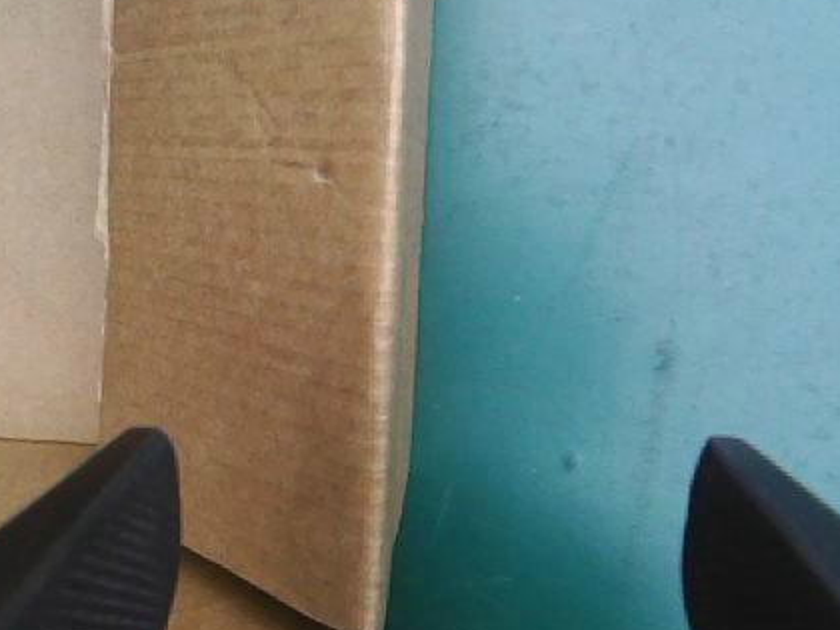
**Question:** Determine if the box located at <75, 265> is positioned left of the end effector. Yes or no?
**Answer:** Yes.

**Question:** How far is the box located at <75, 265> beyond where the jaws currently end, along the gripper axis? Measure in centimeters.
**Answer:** 14.8

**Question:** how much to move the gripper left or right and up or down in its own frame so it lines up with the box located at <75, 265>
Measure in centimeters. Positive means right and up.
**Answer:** -9.6, -2.8

